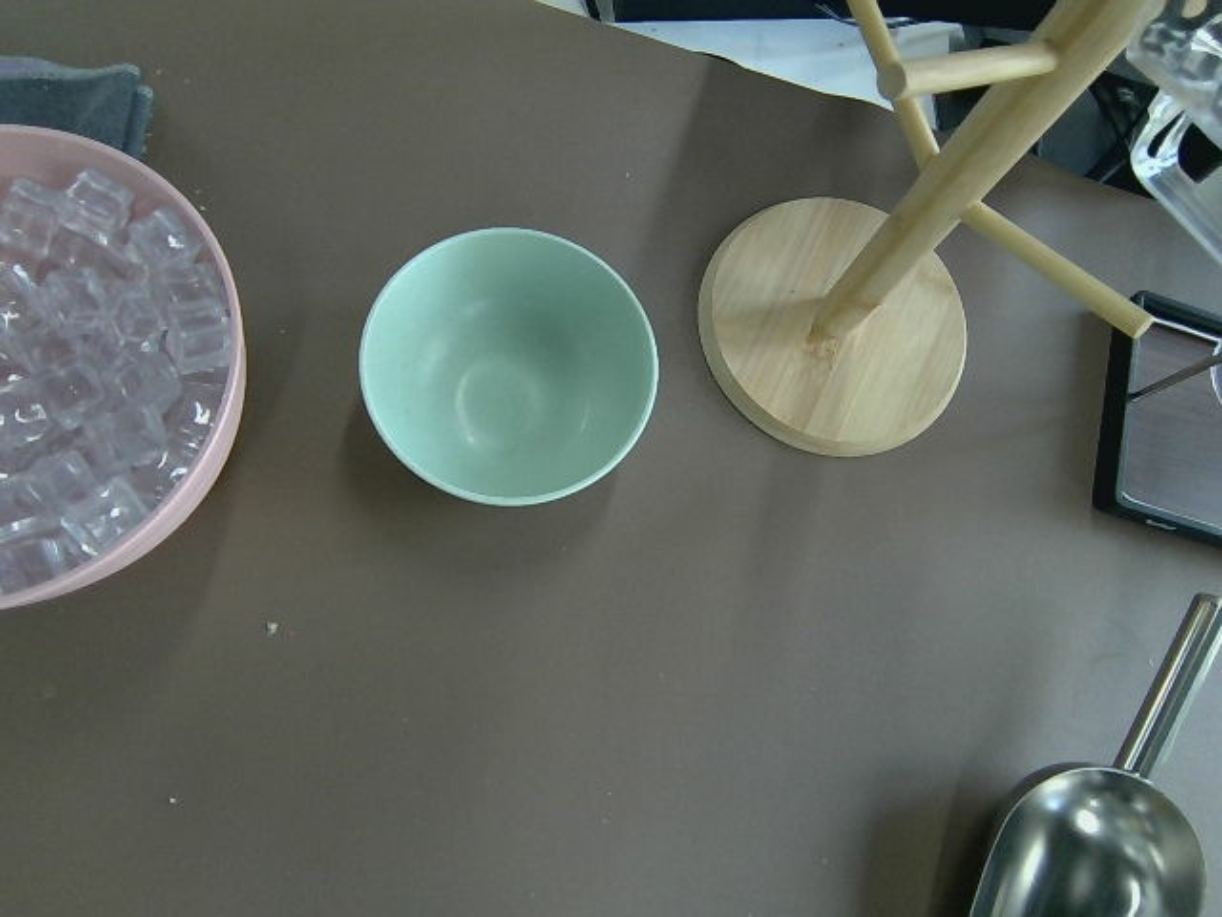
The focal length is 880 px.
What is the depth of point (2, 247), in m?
0.383
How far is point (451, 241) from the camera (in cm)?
41.0
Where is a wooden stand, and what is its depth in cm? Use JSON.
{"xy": [833, 339], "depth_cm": 47.3}
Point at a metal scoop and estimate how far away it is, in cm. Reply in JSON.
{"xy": [1093, 845], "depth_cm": 40.5}
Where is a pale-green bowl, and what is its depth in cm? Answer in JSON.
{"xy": [506, 344], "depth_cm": 44.8}
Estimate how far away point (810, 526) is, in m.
0.456
